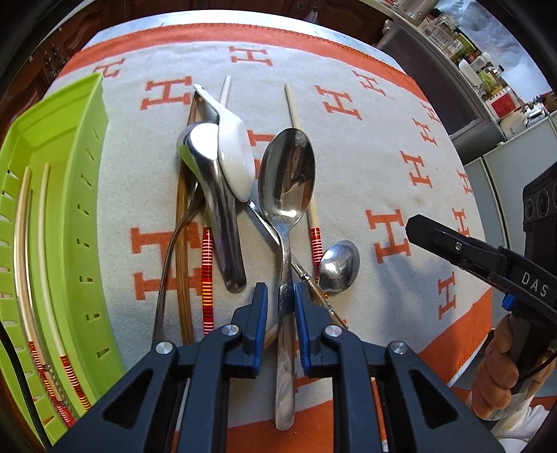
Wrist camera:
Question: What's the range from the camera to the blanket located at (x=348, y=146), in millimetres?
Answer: 181 mm

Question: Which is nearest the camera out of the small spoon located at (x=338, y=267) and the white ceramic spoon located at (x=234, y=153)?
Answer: the white ceramic spoon

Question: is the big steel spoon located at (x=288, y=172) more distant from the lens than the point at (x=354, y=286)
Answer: no

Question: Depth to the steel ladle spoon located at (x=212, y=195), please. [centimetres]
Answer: 11.3 cm

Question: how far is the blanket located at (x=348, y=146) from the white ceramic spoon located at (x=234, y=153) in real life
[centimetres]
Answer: 11.9 cm

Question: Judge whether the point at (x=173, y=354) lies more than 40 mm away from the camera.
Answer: yes

